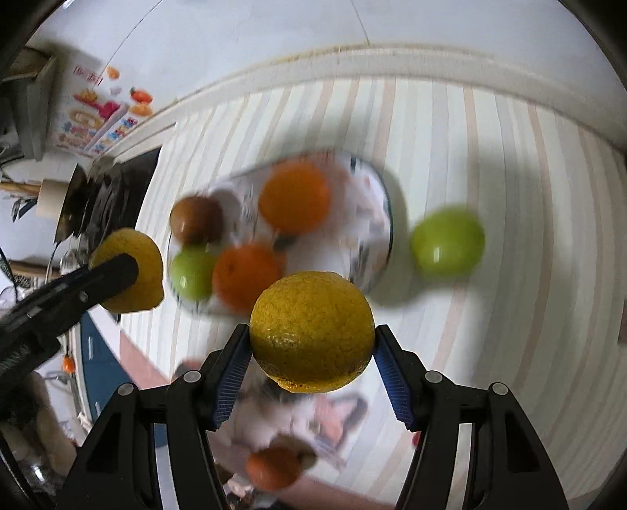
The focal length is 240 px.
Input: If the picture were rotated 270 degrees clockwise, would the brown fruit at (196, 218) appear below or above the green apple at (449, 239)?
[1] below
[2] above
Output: [1] below
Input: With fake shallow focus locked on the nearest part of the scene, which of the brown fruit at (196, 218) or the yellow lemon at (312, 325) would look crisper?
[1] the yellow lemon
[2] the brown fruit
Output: [1] the yellow lemon
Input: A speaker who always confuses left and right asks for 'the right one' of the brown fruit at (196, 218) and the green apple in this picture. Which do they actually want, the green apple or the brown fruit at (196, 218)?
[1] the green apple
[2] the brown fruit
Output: [2] the brown fruit
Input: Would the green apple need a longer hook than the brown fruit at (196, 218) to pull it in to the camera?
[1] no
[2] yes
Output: [1] no
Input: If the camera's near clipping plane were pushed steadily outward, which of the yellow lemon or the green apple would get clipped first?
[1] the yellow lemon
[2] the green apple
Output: [1] the yellow lemon
